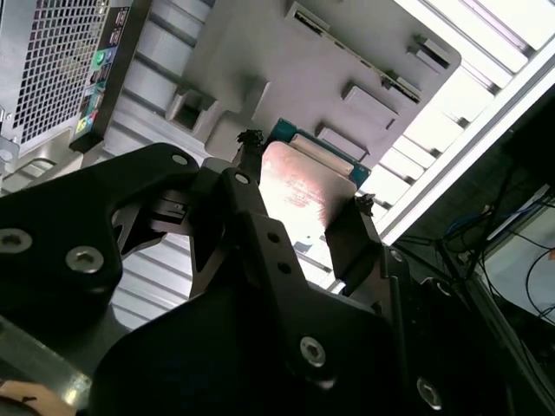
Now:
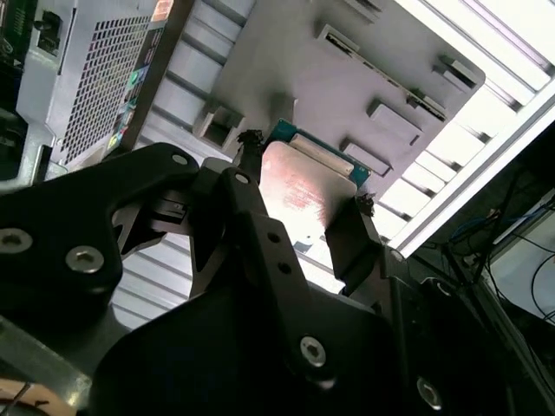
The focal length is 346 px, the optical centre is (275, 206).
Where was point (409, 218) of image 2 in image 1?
[389, 207]
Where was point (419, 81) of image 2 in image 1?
[392, 61]
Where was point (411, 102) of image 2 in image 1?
[385, 84]
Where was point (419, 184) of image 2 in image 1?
[398, 170]
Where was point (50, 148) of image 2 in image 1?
[0, 123]
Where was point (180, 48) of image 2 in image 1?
[148, 29]
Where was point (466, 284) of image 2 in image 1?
[458, 280]
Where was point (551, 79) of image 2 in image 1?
[528, 60]
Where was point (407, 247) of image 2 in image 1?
[387, 237]
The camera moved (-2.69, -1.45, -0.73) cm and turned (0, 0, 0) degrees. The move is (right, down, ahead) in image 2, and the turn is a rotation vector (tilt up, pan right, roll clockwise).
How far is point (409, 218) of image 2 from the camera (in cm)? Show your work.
Match in image 1: (389, 207)
Lens distortion: small
With the camera's turn undone = (389, 207) rotated by (0, 0, 0) degrees = (389, 207)
Parallax in x = 389 - 409 = -20 px
Pixels from centre = 389 - 275 = 114 px
Depth = (focal length * move right - pixels from centre * move ahead) / parallax = (346 * (-2.69) - 114 * (-0.73)) / (-20) = (-930.74 - (-83.22)) / (-20) = -847.52 / (-20) = 42.4 cm
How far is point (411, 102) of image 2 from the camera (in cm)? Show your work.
Match in image 1: (385, 84)
Lens distortion: small
With the camera's turn undone = (385, 84) rotated by (0, 0, 0) degrees = (385, 84)
Parallax in x = 385 - 411 = -26 px
Pixels from centre = 385 - 275 = 110 px
Depth = (focal length * move right - pixels from centre * move ahead) / parallax = (346 * (-2.69) - 110 * (-0.73)) / (-26) = (-930.74 - (-80.3)) / (-26) = -850.44 / (-26) = 32.7 cm
